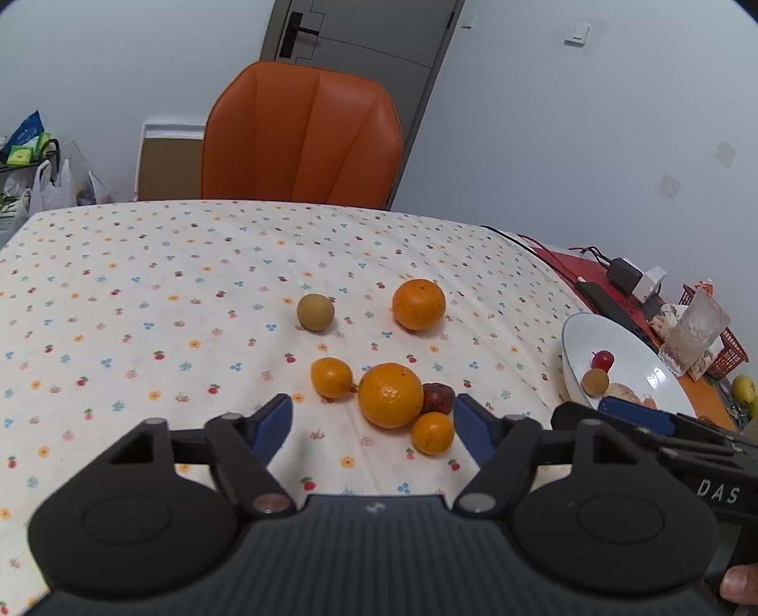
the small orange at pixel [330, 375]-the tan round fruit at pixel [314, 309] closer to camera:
the small orange
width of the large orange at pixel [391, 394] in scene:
3.8 centimetres
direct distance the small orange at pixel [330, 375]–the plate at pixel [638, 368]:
35.3 centimetres
